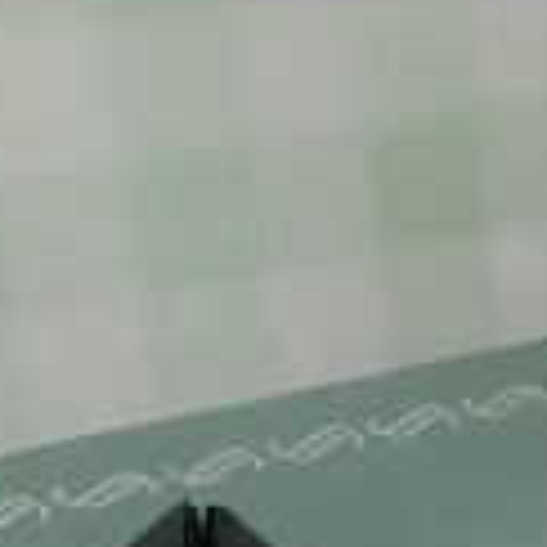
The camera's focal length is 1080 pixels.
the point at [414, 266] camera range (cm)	35.3
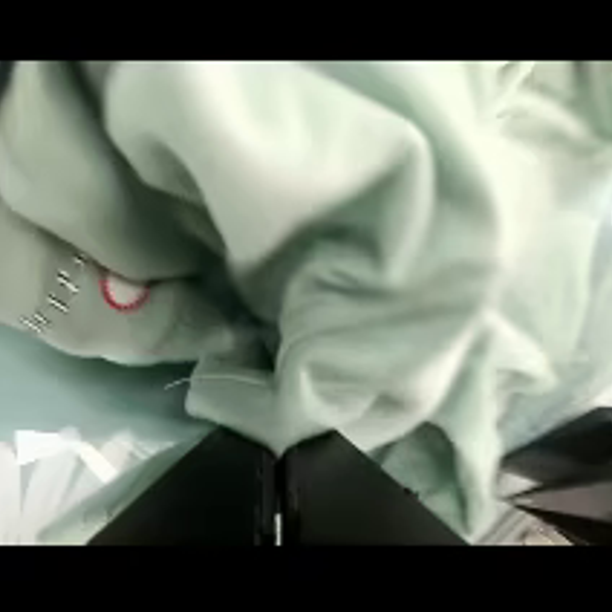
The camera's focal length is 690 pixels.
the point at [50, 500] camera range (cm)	20.2
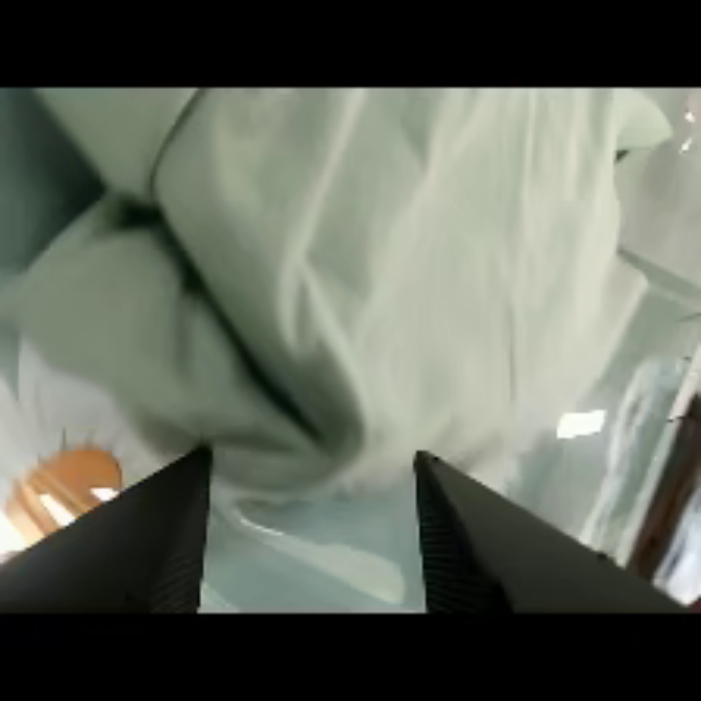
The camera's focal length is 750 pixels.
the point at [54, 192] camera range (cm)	17.9
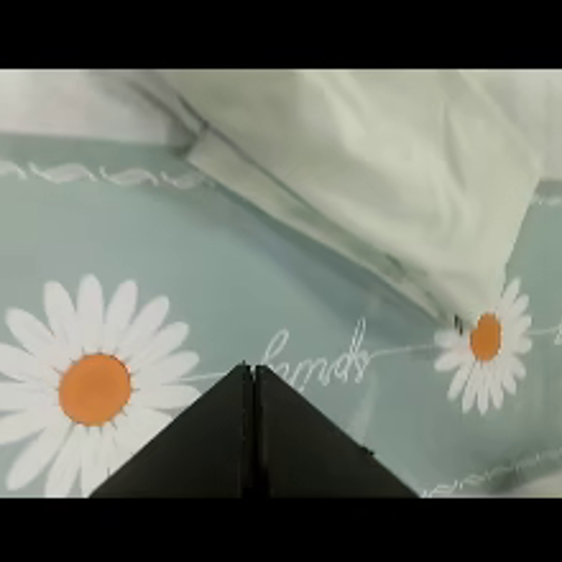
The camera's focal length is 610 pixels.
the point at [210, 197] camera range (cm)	35.4
